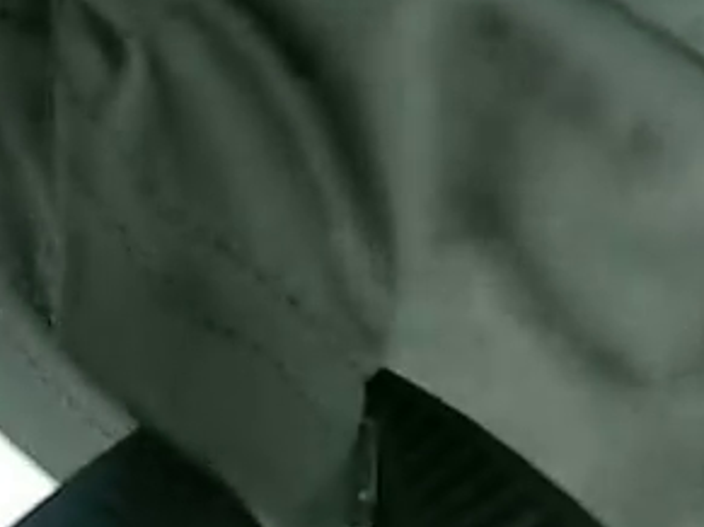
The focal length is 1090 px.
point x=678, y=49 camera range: 116 mm
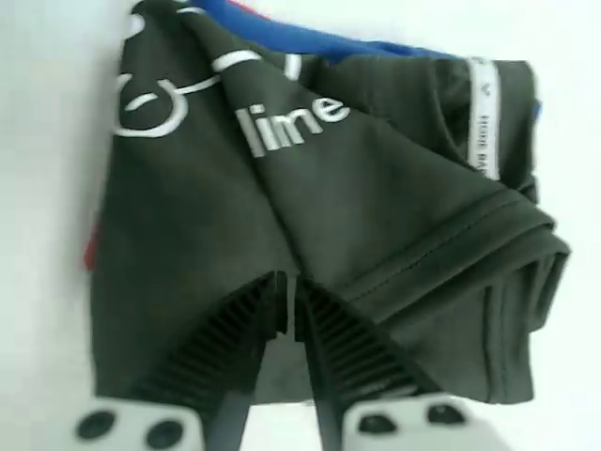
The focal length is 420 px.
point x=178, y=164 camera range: 155 mm
